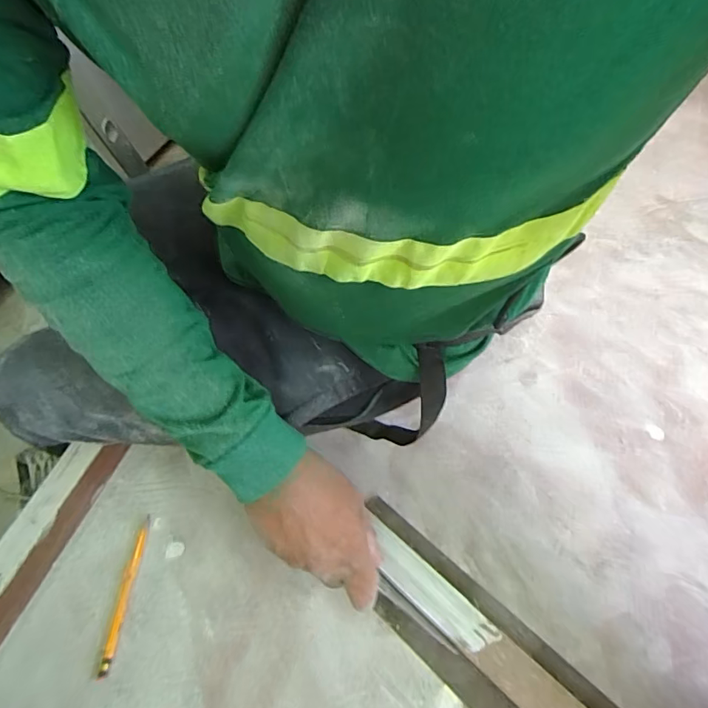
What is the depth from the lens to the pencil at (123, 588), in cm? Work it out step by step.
Opposite edges: (145, 518), (101, 678)
Actual size across the line of sight ≈ 15.8 cm
Size in pixels = √((145 - 101)² + (678 - 518)²) = 166 px
Focal length ≈ 460 px
Distance from the camera = focal length · actual size / size in pixels = 460 · 15.8 / 166 = 43.8 cm
